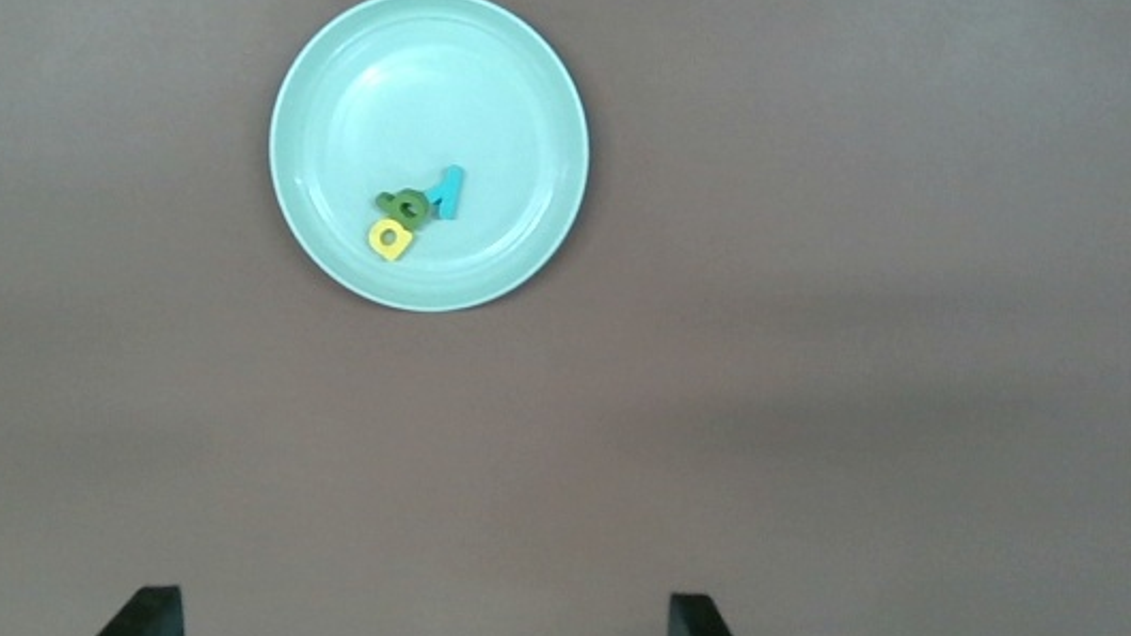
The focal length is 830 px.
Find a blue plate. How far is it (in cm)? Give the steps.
Location: (419, 84)
Endpoints: (272, 150), (587, 150)
Apparent span = 587 - 272 = 315 px
Real span ≈ 19.8 cm
Distance from the camera = focal length · real span / apparent span = 830 · 19.8 / 315 = 52.2 cm
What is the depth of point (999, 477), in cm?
58.1
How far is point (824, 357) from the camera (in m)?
0.56
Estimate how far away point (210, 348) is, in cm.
57.2
